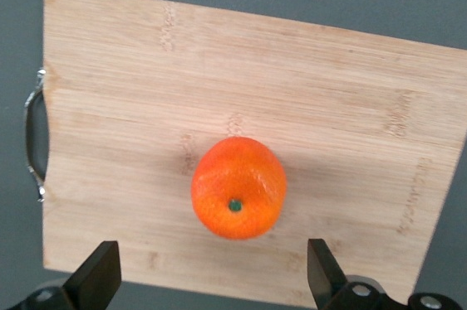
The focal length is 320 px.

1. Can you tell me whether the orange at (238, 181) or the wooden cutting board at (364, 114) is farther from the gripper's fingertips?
The wooden cutting board.
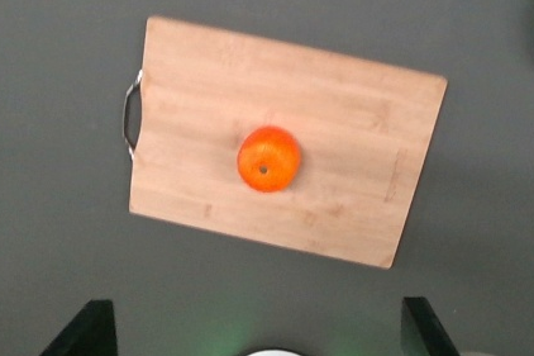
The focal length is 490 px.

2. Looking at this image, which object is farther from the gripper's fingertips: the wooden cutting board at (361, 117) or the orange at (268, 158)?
The wooden cutting board.
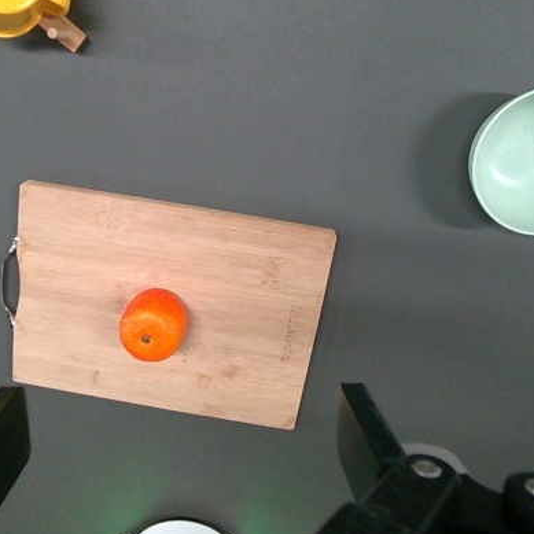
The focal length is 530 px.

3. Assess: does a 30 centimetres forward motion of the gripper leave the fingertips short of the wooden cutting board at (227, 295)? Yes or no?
Yes.
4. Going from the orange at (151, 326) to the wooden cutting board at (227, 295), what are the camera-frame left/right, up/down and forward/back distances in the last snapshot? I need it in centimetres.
Right 7.5 centimetres / up 2.3 centimetres / forward 4.6 centimetres.
